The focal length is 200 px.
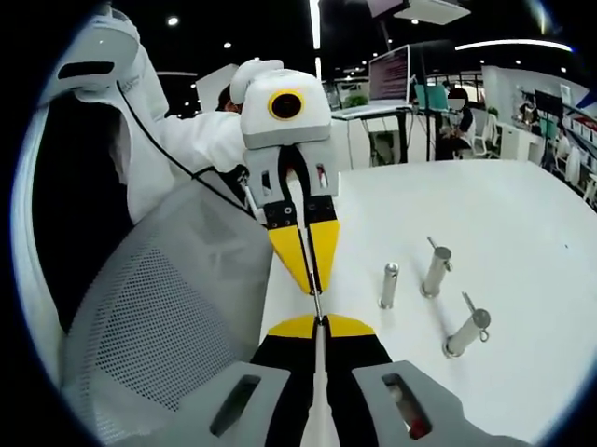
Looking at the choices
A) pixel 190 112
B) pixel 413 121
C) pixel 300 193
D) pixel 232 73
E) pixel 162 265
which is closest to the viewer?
pixel 162 265

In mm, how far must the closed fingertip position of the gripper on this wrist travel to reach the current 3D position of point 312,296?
112

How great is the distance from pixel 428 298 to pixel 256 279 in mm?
239

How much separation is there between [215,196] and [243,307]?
0.564 ft

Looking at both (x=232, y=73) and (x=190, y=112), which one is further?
(x=190, y=112)

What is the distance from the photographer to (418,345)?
15.1 cm

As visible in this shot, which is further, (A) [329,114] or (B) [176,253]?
(B) [176,253]

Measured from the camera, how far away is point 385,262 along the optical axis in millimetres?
255

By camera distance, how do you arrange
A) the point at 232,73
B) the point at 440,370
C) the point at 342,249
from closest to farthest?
the point at 440,370 < the point at 342,249 < the point at 232,73

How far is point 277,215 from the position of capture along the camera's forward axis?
0.136 metres

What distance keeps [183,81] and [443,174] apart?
209.43 inches

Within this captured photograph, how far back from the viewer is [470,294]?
17.4cm

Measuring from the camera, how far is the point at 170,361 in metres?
0.133

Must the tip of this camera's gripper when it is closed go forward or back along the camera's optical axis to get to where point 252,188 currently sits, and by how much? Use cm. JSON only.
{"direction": "forward", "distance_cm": 2.2}

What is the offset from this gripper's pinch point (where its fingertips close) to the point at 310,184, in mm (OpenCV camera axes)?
(-4, -96, 24)

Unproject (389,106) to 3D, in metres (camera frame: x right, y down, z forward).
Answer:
(0.267, -0.417, 0.547)

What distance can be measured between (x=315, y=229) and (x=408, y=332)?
5.82 inches

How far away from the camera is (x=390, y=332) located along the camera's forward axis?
0.568 ft

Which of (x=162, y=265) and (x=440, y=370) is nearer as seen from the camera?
(x=440, y=370)

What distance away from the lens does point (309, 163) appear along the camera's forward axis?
158mm

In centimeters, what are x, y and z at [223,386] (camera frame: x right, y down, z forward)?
(-2.6, 4.7, 4.2)

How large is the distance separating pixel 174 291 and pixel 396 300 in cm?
25.6

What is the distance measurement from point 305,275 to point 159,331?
17.6 cm

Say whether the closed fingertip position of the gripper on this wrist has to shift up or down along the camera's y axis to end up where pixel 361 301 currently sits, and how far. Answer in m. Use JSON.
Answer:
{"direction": "down", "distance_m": 0.022}

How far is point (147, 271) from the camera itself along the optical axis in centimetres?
16.1

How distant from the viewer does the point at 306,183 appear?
157mm

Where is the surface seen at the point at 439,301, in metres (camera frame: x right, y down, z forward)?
(0.149, 0.084, 0.184)
